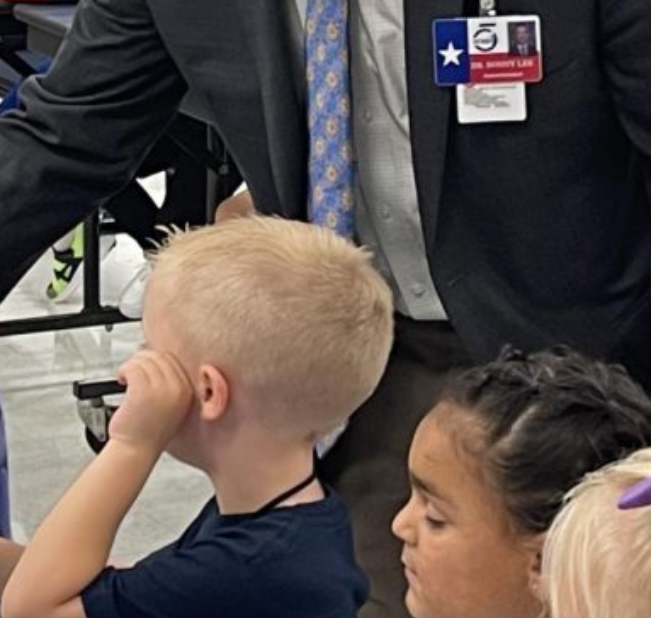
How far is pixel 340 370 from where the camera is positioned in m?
2.21

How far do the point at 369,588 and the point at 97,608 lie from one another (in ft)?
1.34

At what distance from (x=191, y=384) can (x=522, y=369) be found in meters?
0.29

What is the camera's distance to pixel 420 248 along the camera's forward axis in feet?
7.75

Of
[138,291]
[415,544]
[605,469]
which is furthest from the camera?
[138,291]

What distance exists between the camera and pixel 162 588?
2.12m

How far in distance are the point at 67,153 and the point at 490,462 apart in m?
0.72

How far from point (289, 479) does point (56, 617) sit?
0.26 meters

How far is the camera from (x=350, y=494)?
253cm

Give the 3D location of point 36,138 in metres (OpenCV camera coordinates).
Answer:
(-0.30, -0.18, 2.59)

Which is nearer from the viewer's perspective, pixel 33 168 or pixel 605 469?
pixel 605 469

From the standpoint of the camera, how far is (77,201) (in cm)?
261

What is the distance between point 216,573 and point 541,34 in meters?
0.56

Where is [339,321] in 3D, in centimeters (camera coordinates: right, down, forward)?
(1, 1, 219)

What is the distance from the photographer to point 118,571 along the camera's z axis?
2137mm

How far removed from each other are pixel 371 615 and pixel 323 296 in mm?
511

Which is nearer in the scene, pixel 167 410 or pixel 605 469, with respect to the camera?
pixel 605 469

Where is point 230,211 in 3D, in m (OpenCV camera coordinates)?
(-0.16, -0.16, 4.03)

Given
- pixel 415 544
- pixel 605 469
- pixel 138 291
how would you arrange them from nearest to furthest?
pixel 605 469, pixel 415 544, pixel 138 291

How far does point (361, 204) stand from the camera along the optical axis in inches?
92.9

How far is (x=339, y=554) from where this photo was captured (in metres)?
2.20

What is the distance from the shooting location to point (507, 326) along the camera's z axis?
231cm
